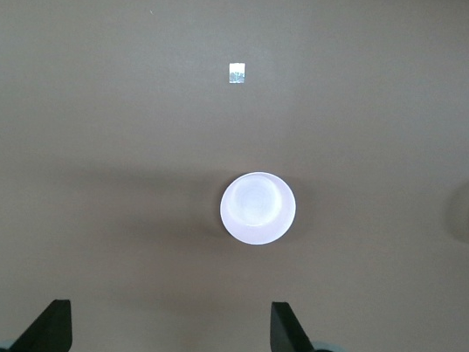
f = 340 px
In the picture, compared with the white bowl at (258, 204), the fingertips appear lower.
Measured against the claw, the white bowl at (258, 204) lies right.
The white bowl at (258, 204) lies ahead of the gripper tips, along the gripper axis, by 16 inches.
